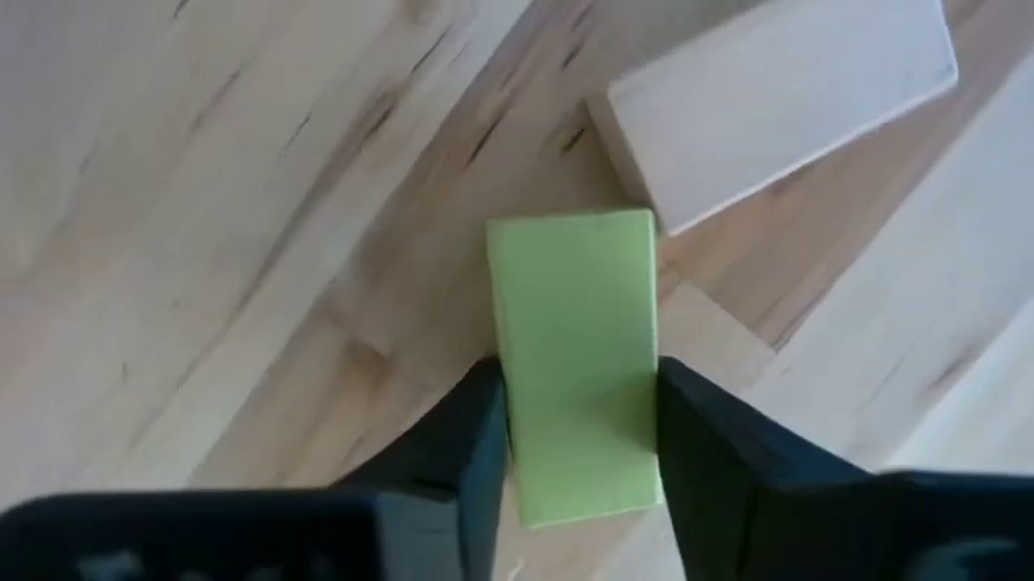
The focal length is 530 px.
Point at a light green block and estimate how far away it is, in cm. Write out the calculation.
Location: (572, 260)
Endpoints: (505, 374), (657, 363)
Size in pixels = sqrt((657 - 505)^2 + (374 - 363)^2) = 152 px
Physical size: about 2.7 cm
Distance = focal length * physical size / size in pixels = 530 * 2.7 / 152 = 9.4 cm
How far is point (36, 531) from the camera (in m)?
0.04
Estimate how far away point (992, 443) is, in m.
0.12
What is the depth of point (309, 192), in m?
0.09
